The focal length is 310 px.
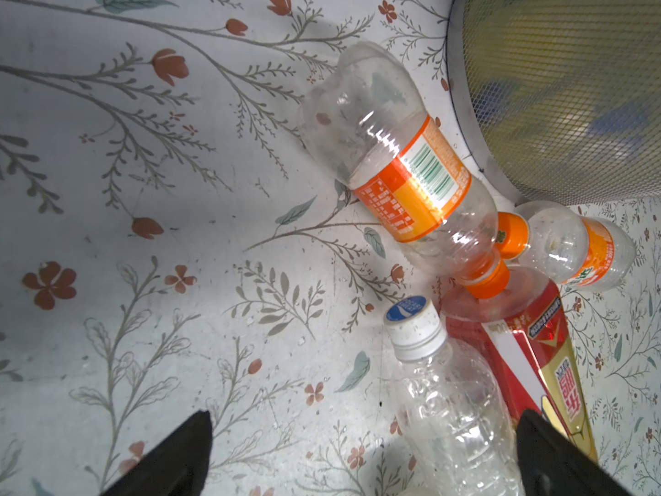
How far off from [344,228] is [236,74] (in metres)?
0.098

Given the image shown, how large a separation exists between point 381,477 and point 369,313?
10.0cm

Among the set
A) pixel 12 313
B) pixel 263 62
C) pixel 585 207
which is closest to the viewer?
pixel 12 313

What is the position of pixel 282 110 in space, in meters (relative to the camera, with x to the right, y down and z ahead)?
(-0.026, -0.074, 0.183)

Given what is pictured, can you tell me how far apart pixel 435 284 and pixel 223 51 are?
190 mm

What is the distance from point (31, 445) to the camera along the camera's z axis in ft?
0.438

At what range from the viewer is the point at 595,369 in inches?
12.26

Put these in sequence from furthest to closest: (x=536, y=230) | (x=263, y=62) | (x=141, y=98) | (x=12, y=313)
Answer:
1. (x=536, y=230)
2. (x=263, y=62)
3. (x=141, y=98)
4. (x=12, y=313)

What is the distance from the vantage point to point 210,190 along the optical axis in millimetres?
165

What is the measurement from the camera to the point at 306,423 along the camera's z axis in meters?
0.177

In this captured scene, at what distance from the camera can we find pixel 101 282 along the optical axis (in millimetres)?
145

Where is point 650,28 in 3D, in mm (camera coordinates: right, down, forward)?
(155, -99, 134)

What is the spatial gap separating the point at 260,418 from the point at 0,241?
0.130 m

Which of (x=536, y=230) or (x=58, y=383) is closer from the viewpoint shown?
(x=58, y=383)

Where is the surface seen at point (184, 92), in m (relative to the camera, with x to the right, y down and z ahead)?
(-0.071, -0.072, 0.163)

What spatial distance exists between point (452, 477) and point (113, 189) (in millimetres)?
213

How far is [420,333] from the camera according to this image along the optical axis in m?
0.159

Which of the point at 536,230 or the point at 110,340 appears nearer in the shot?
the point at 110,340

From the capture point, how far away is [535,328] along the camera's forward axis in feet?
0.546

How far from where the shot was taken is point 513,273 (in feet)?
0.649

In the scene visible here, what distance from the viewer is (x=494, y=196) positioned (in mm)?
257

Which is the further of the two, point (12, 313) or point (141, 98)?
point (141, 98)

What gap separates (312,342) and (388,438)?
84 mm
